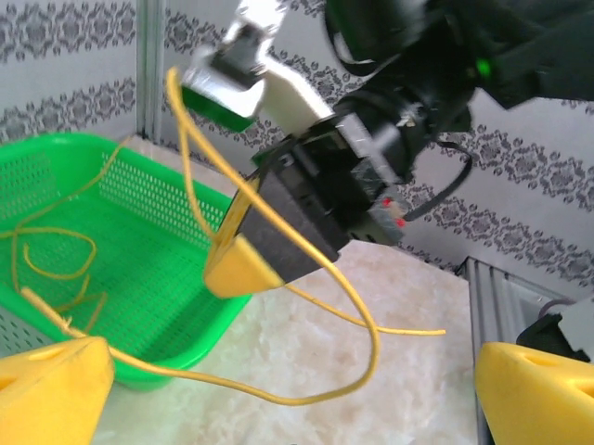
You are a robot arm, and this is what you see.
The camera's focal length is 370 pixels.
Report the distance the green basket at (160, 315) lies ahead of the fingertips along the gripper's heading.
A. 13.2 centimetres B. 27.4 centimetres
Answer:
B
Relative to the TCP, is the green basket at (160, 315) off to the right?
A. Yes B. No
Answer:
B
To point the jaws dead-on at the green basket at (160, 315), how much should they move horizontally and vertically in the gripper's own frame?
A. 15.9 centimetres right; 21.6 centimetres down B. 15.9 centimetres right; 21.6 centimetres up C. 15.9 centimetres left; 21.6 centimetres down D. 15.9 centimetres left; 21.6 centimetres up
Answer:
C
